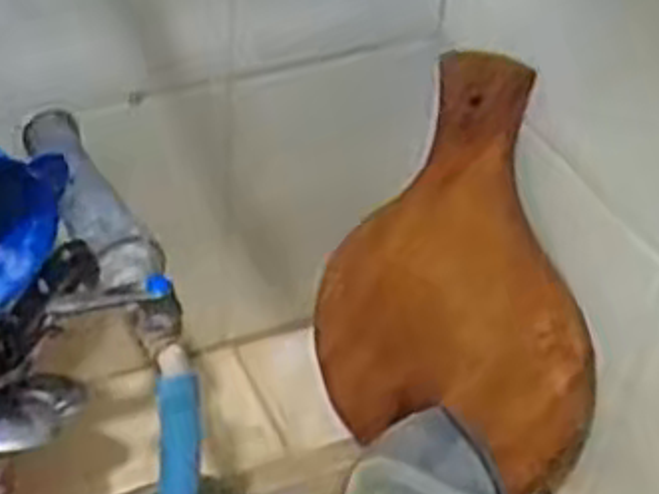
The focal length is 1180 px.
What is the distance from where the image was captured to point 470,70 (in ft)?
2.193

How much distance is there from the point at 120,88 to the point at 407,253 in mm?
196

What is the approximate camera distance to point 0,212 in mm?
640

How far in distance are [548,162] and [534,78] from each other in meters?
0.047

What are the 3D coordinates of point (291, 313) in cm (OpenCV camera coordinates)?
(-2.7, 4.6, 82.3)

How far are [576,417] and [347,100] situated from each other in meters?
0.241

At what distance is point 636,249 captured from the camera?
0.617m

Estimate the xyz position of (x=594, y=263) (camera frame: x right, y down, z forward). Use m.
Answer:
(0.144, 0.009, 0.653)

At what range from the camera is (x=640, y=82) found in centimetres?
58.3

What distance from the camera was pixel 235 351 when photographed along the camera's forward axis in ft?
2.726

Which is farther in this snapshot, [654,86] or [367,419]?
[367,419]

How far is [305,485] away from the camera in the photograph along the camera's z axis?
2.469 ft

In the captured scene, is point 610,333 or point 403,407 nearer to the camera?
point 610,333

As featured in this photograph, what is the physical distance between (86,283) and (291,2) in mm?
222

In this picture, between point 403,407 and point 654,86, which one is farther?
point 403,407

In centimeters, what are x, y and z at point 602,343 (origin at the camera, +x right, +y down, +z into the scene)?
(15.2, 5.4, 66.8)

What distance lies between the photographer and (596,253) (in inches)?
25.58

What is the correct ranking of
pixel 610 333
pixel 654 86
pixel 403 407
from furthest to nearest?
1. pixel 403 407
2. pixel 610 333
3. pixel 654 86

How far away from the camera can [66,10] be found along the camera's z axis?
2.021 ft

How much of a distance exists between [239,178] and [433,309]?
0.489ft

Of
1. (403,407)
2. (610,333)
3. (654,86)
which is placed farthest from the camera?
(403,407)

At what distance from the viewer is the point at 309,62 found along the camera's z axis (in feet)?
2.369

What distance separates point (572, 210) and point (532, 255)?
0.040 metres
